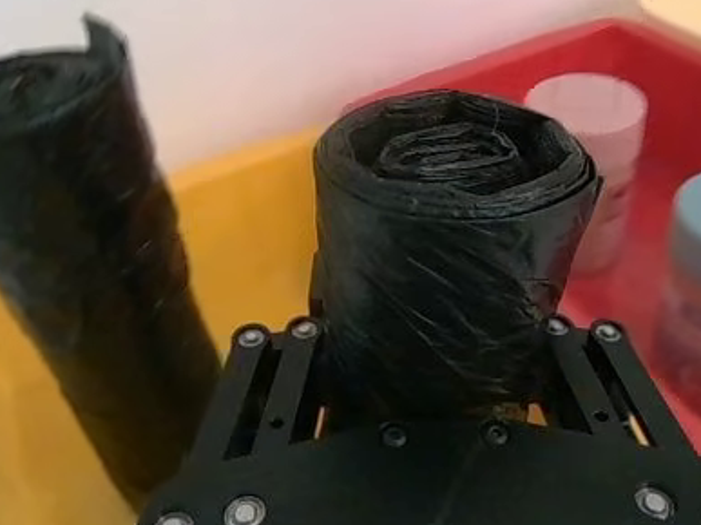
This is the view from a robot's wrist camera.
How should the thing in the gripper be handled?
Hold it firmly around its sides without crushing it, and keep it from unrolling.
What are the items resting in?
They are in brightly coloured yellow and red bins or trays.
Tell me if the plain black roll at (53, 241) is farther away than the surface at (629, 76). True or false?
false
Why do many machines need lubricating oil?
Oil reduces friction and wear between moving parts.
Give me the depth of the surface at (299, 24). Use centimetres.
I'd say 36.1cm.
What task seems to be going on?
Picking up or placing a roll
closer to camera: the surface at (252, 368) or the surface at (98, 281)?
Looks like the surface at (252, 368).
